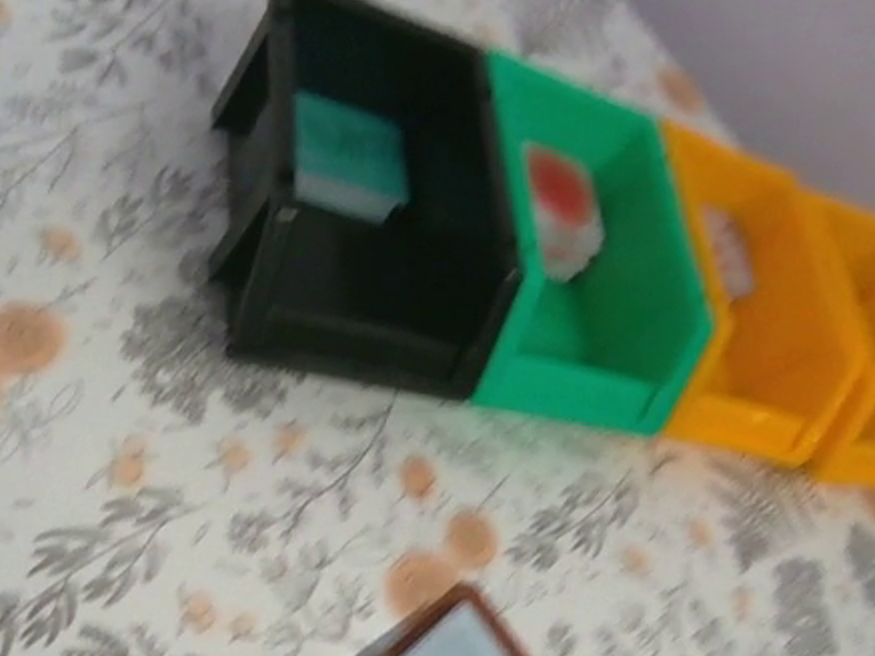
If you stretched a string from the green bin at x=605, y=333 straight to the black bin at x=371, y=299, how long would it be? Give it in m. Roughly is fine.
approximately 0.14 metres

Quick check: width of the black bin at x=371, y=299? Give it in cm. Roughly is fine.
approximately 13 centimetres

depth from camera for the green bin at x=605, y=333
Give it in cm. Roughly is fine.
approximately 48 centimetres

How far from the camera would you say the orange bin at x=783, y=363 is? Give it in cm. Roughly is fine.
approximately 52 centimetres

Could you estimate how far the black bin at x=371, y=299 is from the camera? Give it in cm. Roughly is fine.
approximately 44 centimetres

